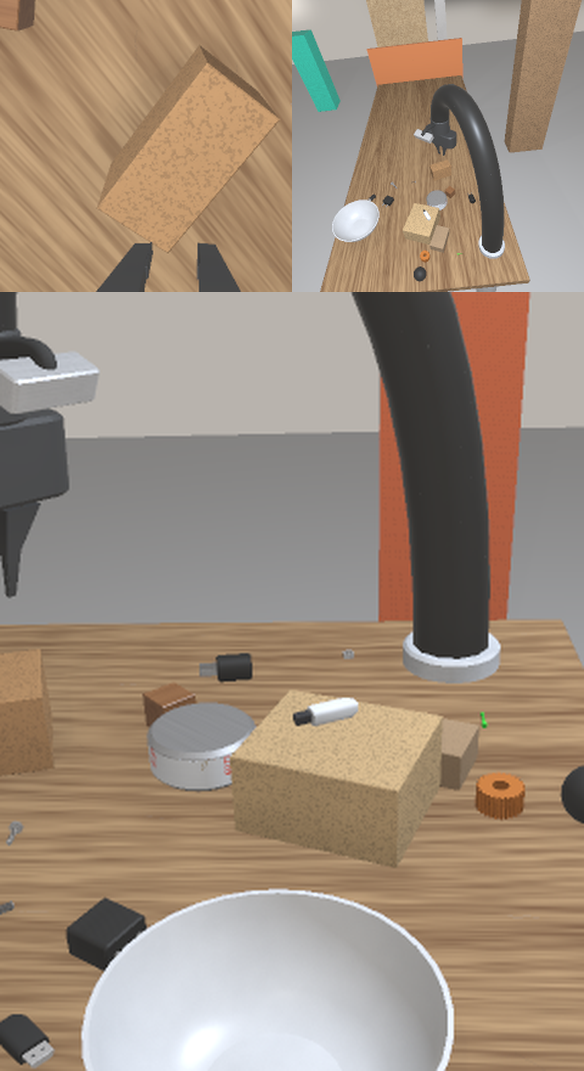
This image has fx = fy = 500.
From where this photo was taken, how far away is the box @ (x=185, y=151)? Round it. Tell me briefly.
Measured from the camera, the box @ (x=185, y=151) is 24 cm away.

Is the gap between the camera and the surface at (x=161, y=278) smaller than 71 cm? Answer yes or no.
Yes

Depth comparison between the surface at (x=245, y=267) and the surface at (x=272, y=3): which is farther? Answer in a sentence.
Given the surface at (x=245, y=267) and the surface at (x=272, y=3), the farther one from the lens is the surface at (x=245, y=267).

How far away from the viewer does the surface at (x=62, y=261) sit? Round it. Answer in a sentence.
The camera is separated from the surface at (x=62, y=261) by 33 cm.

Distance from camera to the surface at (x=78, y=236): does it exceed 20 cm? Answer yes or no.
Yes

